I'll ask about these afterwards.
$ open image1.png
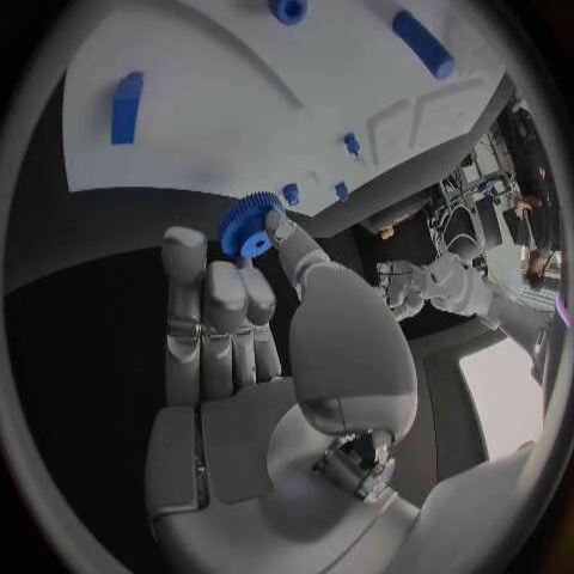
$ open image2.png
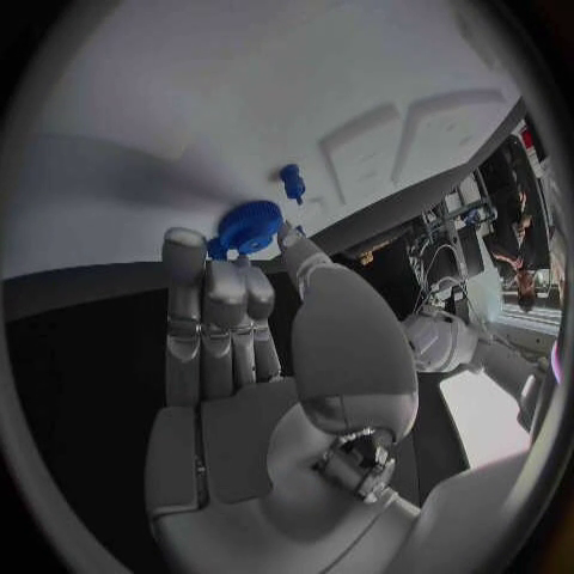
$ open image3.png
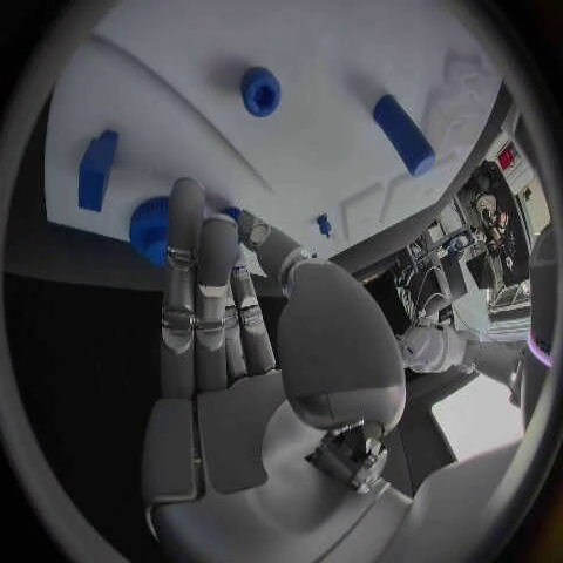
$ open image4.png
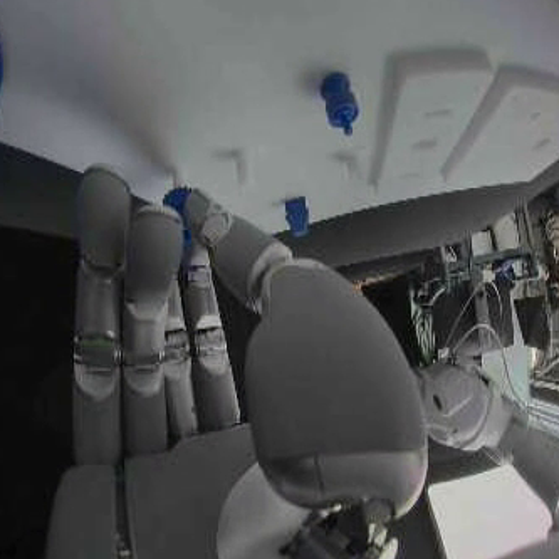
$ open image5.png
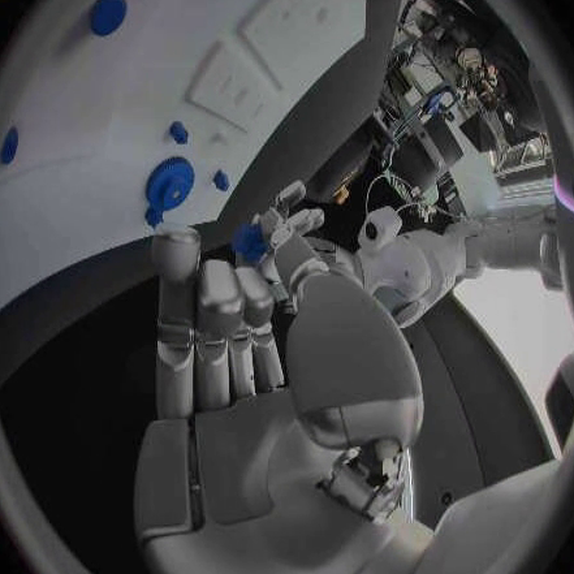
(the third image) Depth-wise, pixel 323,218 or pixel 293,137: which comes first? Pixel 293,137 is nearer the lens.
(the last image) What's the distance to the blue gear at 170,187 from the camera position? Somewhere near 14.8 centimetres.
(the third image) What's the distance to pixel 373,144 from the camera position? 9.1 centimetres or so.
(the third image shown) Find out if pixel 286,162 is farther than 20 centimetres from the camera No.
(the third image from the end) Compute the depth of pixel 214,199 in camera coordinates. Somewhere near 10.5 centimetres.
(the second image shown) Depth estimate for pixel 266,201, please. I'd estimate 12.1 centimetres.
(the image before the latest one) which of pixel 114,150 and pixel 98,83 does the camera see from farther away The farther one is pixel 114,150.
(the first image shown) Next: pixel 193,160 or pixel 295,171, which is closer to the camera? Pixel 193,160 is closer.
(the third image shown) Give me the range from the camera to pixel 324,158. The depth is 9.9 centimetres.
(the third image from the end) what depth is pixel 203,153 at I'd estimate 7.2 centimetres.
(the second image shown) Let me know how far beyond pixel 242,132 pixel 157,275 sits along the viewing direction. Close to 11.0 centimetres.
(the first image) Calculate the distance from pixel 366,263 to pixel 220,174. The distance is about 298.1 centimetres.
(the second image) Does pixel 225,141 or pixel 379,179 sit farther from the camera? Pixel 379,179 lies farther out.
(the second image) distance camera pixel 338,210 19.5 centimetres or so.
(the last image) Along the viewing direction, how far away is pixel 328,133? 40.1 centimetres, roughly.
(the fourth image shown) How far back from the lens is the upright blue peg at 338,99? The upright blue peg at 338,99 sits about 8.2 centimetres away.
